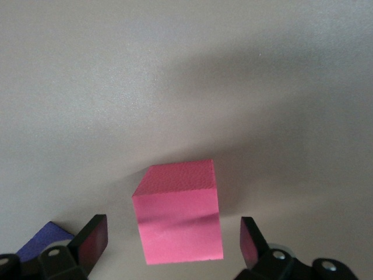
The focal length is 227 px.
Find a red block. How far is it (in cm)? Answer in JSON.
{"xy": [177, 218], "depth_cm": 16.1}
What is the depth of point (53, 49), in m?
0.19
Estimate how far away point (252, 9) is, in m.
0.18
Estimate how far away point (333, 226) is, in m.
0.22
